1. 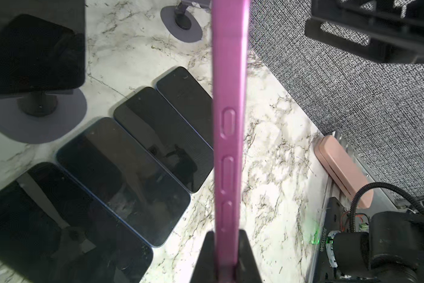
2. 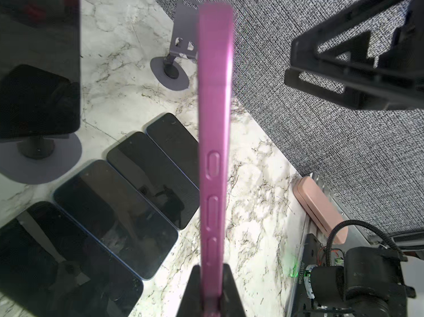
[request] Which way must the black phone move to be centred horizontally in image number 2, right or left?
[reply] Right.
